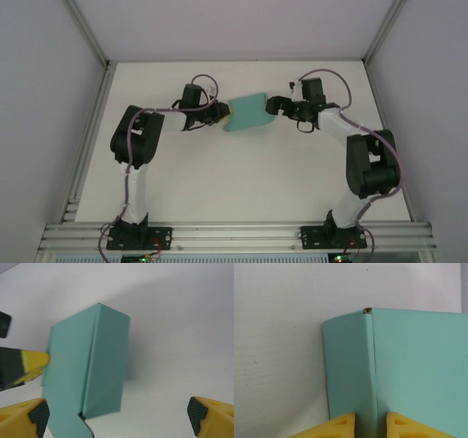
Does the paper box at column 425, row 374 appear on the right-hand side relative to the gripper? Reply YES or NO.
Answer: YES.
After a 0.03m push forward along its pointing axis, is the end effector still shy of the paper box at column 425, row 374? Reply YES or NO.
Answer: NO.
